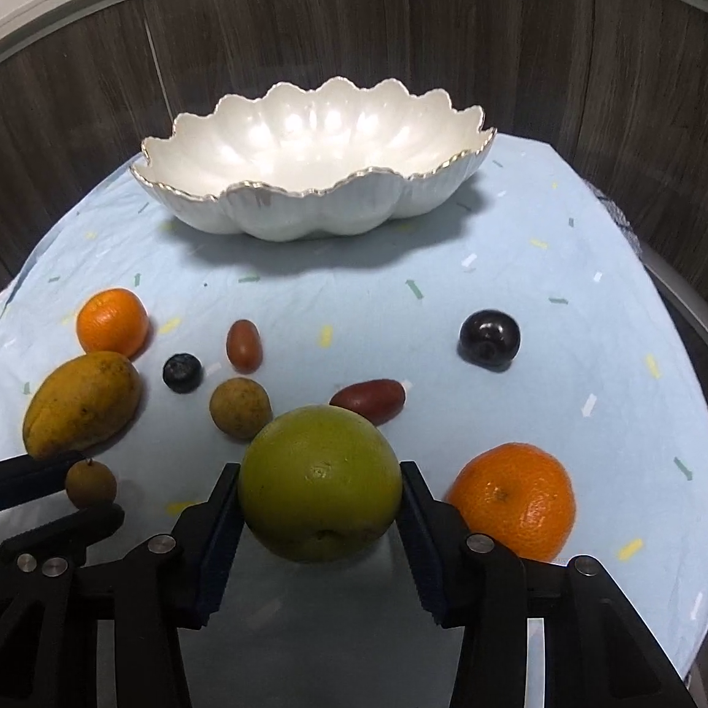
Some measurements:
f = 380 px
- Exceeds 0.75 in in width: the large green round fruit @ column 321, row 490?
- yep
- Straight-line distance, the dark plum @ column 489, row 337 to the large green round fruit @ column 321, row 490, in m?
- Straight line: 0.112 m.
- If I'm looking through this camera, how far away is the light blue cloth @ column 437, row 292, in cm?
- 20.4 cm from the camera.
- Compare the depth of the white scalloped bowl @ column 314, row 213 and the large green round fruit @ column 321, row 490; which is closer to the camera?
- The large green round fruit, it seems.
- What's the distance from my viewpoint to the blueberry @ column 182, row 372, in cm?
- I'd estimate 17.8 cm.
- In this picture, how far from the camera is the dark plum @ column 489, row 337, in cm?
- Close to 15.8 cm.
